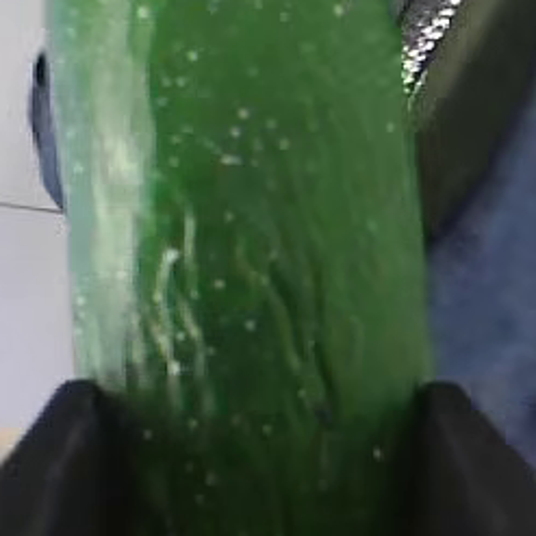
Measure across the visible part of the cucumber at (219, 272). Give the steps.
Real span ≈ 3.6 cm
Edges: (75, 280), (422, 262)
Span in the image = √((422 − 75)² + (280 − 262)²) = 347 px
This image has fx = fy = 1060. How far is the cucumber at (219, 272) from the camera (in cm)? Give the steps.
Distance = focal length × real span ÷ span in the image = 1060 × 3.6 ÷ 347 = 11.0 cm
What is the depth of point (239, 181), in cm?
10.1
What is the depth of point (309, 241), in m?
0.102
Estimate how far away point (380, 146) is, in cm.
11.0
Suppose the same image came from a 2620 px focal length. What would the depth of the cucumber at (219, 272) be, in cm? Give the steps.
Distance = focal length × real span ÷ span in the image = 2620 × 3.6 ÷ 347 = 27.2 cm
